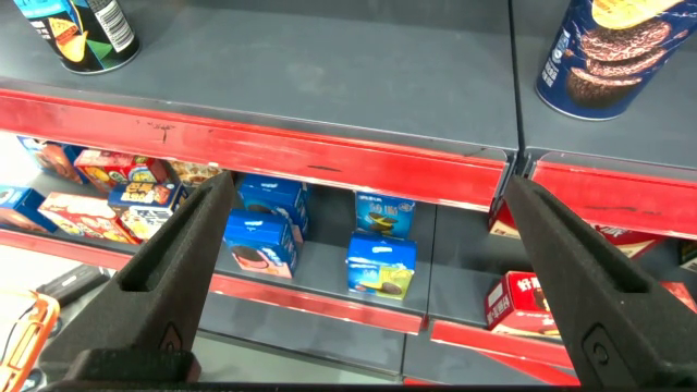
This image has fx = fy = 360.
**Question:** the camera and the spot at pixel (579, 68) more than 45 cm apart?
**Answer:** no

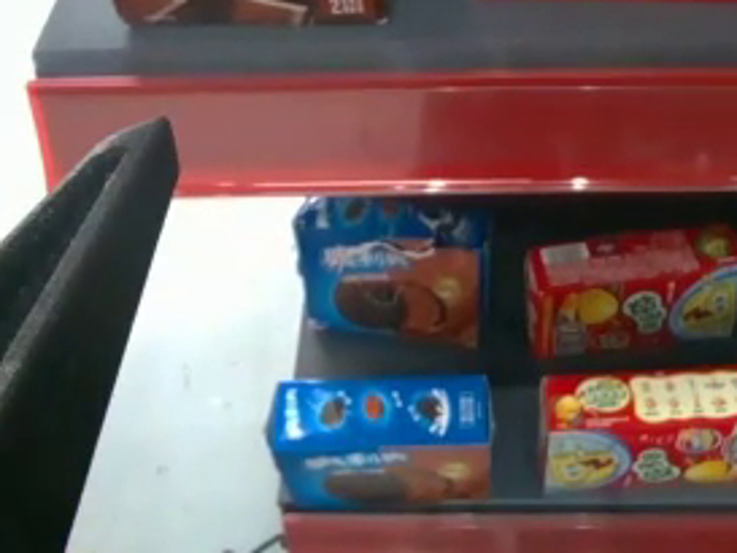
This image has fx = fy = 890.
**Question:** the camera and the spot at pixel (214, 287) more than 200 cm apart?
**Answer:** no

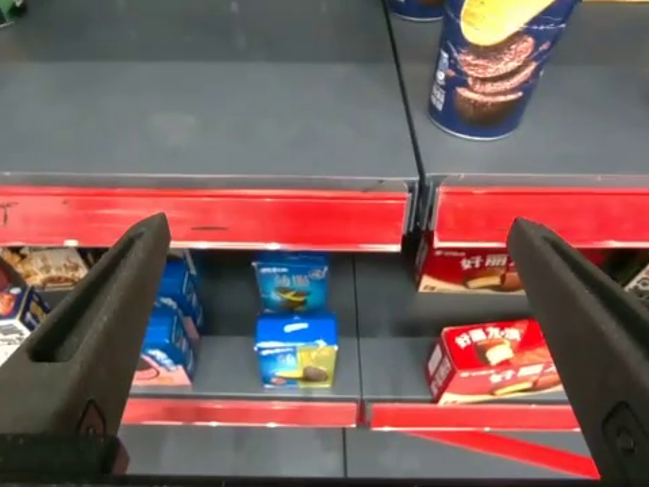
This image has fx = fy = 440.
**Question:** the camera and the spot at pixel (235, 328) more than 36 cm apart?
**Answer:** yes

